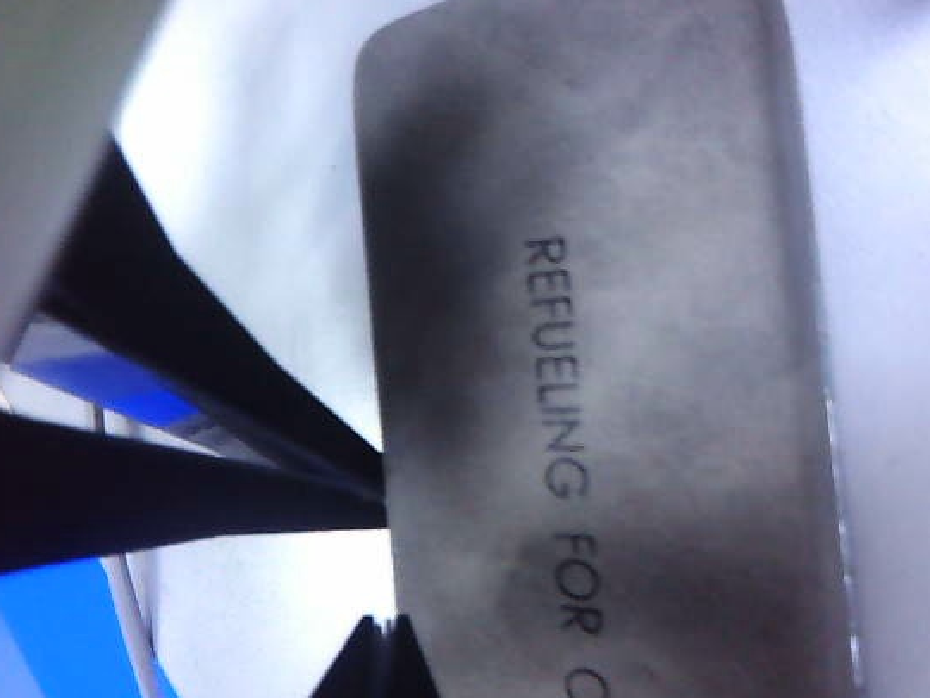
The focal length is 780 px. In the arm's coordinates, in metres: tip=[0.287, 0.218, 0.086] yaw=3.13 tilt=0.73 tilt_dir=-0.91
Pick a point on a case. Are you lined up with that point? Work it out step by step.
Case: pixel (636, 299)
Where the gripper would land if it went straight down: (476, 566)
Offset right in the image ≈ 0.024 m
Offset up in the image ≈ 0.039 m
Image right, in the arm's axes = (cos(yaw), sin(yaw)) = (cos(3.13), sin(3.13)) = (-1.000, 0.012)
Image up, in the arm's axes = (-sin(yaw), cos(yaw)) = (-0.012, -1.000)
Move = offset right * image right + offset up * image up = 0.024 * (-1.000, 0.012) + 0.039 * (-0.012, -1.000) = (-0.024, -0.039) m
Goal = tip + move = (0.287, 0.218) + (-0.024, -0.039) = (0.263, 0.179) m
Length of the move = sqrt((-0.024)^2 + (-0.039)^2) = 0.046 m
Lined up (within 0.02 m)? 0.046 >= 0.02, so no
